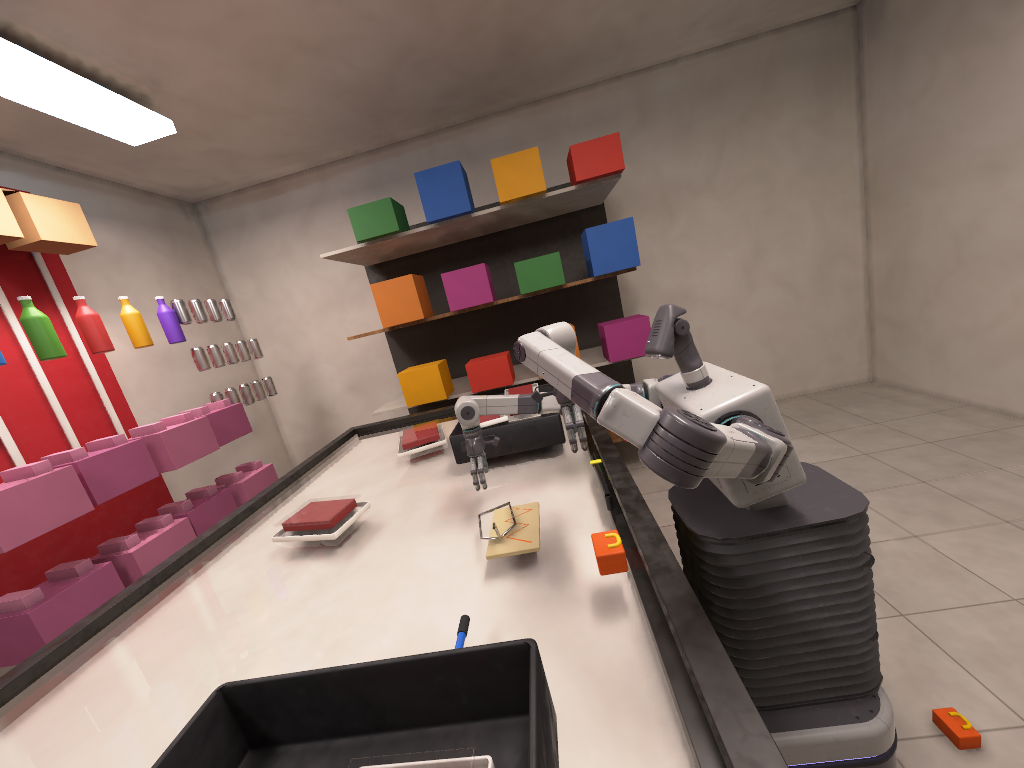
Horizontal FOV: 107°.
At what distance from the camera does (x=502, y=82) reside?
9.647ft

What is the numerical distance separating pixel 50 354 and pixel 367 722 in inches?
94.15

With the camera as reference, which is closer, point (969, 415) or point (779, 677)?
point (779, 677)

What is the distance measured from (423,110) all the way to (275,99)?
1057mm

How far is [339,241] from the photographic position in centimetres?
369.4

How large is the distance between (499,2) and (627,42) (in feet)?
3.910

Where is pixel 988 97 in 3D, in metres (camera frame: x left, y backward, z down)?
(-2.947, -2.370, -1.772)

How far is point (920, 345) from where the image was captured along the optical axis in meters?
3.144

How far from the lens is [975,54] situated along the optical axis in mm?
2386

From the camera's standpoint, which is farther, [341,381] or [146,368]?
[341,381]

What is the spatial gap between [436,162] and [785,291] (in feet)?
11.258

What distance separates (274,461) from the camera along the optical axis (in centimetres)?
400.6

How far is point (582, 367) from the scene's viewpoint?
2.349ft

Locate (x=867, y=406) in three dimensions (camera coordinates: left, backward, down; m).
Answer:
(-2.993, -3.225, 0.189)

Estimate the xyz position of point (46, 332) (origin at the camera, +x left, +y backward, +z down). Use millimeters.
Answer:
(2192, -1804, -243)

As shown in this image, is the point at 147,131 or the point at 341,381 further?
the point at 341,381

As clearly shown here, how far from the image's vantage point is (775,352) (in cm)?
368.8

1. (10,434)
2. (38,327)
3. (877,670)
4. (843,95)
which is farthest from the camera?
(843,95)

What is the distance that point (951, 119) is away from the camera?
2587 mm

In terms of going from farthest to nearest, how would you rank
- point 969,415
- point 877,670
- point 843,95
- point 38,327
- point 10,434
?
point 843,95
point 969,415
point 10,434
point 38,327
point 877,670

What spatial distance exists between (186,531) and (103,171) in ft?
9.149

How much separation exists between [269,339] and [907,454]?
5.349 metres

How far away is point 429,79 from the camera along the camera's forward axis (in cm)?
268.9
